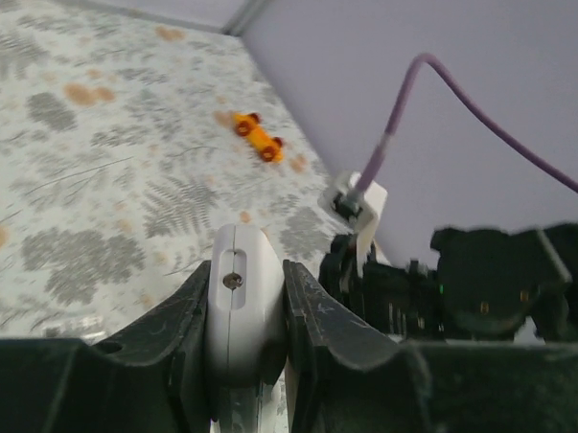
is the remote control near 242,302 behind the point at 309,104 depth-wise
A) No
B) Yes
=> A)
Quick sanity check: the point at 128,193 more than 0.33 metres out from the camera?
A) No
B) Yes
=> B)
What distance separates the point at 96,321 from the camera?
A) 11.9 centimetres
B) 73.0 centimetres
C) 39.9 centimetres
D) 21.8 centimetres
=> C)
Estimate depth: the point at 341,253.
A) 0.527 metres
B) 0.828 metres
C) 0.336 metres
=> C)
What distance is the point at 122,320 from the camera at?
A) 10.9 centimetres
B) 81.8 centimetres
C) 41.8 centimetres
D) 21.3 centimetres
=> C)
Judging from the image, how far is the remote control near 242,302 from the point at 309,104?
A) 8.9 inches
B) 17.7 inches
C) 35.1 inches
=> C)
